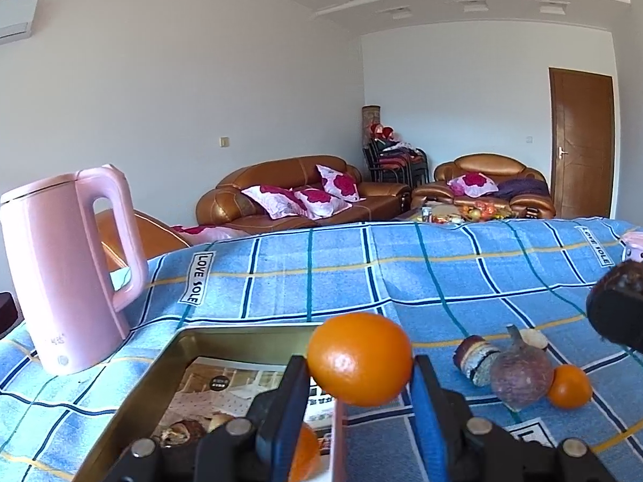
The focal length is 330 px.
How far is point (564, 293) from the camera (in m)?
0.363
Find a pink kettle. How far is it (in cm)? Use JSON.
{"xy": [88, 300], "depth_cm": 27.0}
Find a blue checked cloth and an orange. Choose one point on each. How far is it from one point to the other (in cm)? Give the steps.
Blue checked cloth: at (541, 274), depth ≈ 40.8 cm
Orange: at (357, 354), depth ≈ 10.6 cm
Difference in the image plane ≈ 26.0 cm
Depth difference = 40.8 - 10.6 = 30.2 cm
Distance = √(difference in the image plane² + depth difference²) = √(26.0² + 30.2²) = 39.9 cm
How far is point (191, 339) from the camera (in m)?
0.266
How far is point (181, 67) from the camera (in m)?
1.880
